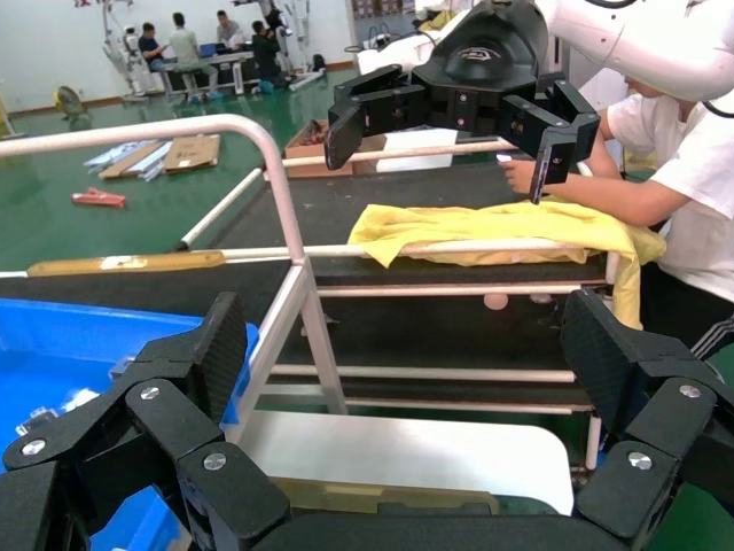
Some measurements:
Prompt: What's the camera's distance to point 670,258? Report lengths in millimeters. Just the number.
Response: 1104

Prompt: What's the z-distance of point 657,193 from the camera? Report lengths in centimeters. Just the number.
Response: 97.7

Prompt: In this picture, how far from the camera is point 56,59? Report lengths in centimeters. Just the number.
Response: 679.4

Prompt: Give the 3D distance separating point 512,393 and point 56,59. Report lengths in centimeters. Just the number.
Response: 784.4

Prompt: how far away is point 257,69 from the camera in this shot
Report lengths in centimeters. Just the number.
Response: 688.6

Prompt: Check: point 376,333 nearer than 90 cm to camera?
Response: no

